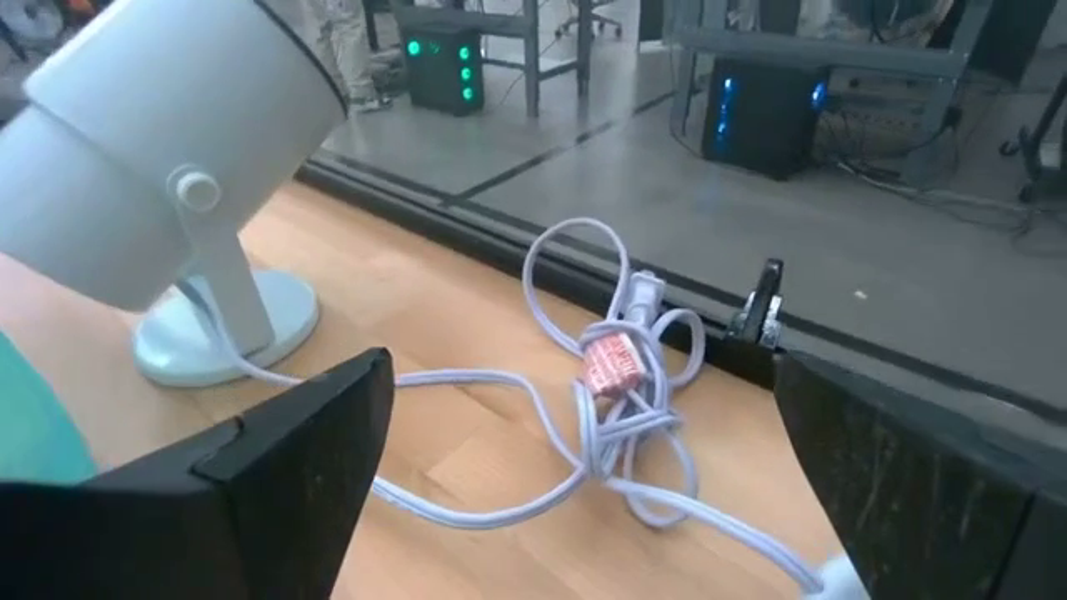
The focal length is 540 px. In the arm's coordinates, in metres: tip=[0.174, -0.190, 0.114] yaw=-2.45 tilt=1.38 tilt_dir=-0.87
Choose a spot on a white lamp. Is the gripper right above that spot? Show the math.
White lamp: pixel (187, 105)
Where the gripper would land: below the image
Offset right in the image ≈ -0.164 m
Offset up in the image ≈ 0.166 m
Image right, in the arm's axes = (cos(yaw), sin(yaw)) = (cos(-2.45), sin(-2.45)) = (-0.770, -0.638)
Image up, in the arm's axes = (-sin(yaw), cos(yaw)) = (0.638, -0.770)
Move = offset right × image right + offset up × image up = -0.164 × (-0.770, -0.638) + 0.166 × (0.638, -0.770) = (0.232, -0.023) m
Goal = tip + move = (0.174, -0.190) + (0.232, -0.023) = (0.406, -0.213) m
Distance to move = √(0.232² + (-0.023)²) = 0.233 m
Lined up (within 0.02 m)? 0.233 ≥ 0.02, so no
